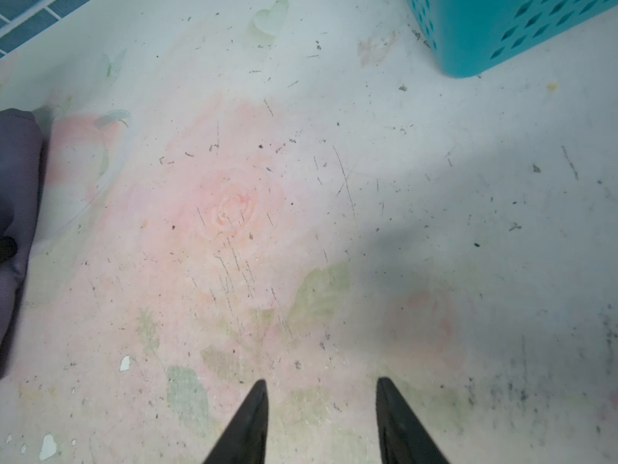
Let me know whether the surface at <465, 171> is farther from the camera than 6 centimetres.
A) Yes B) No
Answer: A
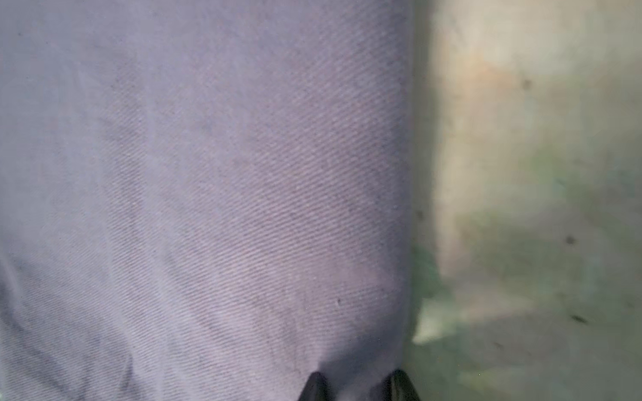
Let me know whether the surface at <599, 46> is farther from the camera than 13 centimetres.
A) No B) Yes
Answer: A
